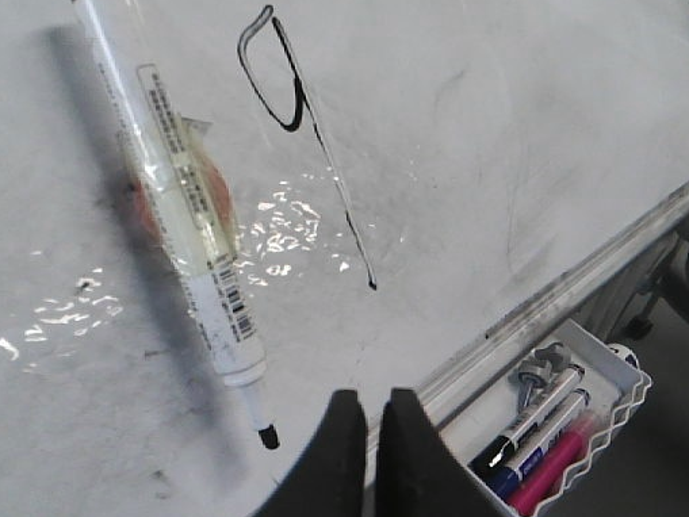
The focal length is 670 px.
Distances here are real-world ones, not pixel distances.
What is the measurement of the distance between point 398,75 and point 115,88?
0.454 feet

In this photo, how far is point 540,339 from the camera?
0.318 metres

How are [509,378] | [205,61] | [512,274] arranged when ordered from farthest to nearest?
[509,378]
[512,274]
[205,61]

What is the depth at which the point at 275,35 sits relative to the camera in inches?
9.37

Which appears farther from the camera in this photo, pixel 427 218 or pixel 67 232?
pixel 427 218

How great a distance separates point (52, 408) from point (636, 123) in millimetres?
393

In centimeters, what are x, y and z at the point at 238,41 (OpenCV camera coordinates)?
(-3.6, -7.4, 22.8)

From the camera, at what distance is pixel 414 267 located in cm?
27.2

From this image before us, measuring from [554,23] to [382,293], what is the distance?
0.216 meters

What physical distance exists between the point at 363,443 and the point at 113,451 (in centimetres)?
11.4

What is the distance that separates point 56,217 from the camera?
0.181 metres

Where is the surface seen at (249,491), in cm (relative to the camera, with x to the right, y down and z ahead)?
(-2.9, 7.2, 20.9)

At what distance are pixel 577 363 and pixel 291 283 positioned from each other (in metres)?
0.410

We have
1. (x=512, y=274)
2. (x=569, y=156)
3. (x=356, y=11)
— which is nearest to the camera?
(x=356, y=11)

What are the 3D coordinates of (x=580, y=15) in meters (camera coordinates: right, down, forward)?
(0.143, -0.147, 0.398)

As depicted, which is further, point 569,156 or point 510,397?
point 510,397

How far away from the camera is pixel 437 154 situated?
0.291m

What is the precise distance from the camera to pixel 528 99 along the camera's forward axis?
34.7 cm

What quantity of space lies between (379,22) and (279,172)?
0.089m

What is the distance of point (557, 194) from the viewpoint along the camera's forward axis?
355 mm

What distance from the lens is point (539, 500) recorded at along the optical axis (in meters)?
0.437

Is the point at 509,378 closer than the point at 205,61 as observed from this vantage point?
No

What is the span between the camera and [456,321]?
28.6 cm
